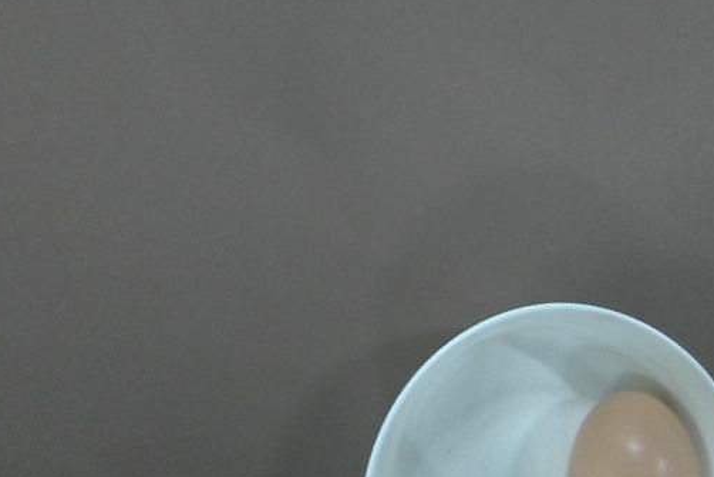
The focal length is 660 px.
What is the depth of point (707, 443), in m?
0.218
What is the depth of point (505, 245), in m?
0.256
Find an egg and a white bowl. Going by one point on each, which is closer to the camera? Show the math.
Egg: pixel (633, 463), depth ≈ 21.4 cm
White bowl: pixel (475, 436), depth ≈ 24.3 cm
Compare the depths: 21.4 < 24.3
Closer to the camera: egg
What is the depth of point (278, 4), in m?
0.259
